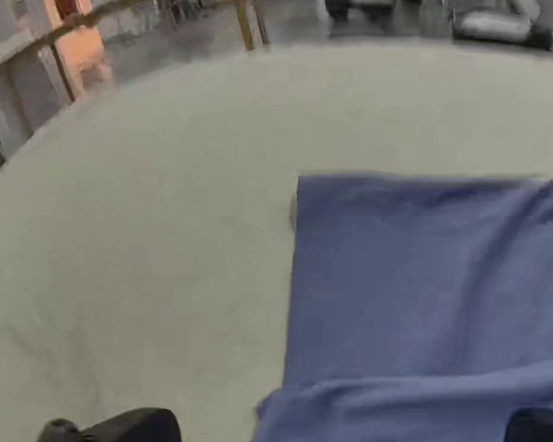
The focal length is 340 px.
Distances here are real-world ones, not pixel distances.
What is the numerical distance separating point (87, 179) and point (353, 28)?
332.4 centimetres

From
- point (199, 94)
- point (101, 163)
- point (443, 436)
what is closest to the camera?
point (443, 436)

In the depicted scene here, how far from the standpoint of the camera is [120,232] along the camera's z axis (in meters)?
0.366

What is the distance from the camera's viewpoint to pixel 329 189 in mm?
325

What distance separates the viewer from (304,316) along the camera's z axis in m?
0.240

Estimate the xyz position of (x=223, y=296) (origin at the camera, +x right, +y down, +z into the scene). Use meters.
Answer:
(-0.044, 0.060, 0.269)

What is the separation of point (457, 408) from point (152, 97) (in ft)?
2.660

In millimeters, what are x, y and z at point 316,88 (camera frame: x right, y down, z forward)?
(63, -238, 578)

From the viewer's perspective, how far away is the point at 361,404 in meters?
0.180

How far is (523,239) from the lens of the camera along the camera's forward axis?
24.6 centimetres

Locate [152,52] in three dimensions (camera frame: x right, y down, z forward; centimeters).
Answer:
(-185.2, -240.7, 436.7)

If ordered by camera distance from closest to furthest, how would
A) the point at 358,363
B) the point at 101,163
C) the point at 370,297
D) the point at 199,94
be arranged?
1. the point at 358,363
2. the point at 370,297
3. the point at 101,163
4. the point at 199,94

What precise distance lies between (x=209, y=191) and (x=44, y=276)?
221mm

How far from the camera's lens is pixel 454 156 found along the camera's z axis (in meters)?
0.359

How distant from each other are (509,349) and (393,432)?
9.8 centimetres

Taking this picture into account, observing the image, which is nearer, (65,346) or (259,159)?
(65,346)

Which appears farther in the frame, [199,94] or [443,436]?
[199,94]

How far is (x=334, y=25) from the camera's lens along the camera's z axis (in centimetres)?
316.4

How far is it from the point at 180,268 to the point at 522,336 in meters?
0.286

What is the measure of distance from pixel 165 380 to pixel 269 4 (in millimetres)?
6800

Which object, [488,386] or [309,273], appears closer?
[488,386]

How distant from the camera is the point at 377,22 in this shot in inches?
117.73

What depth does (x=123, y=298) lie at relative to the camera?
29.0 centimetres
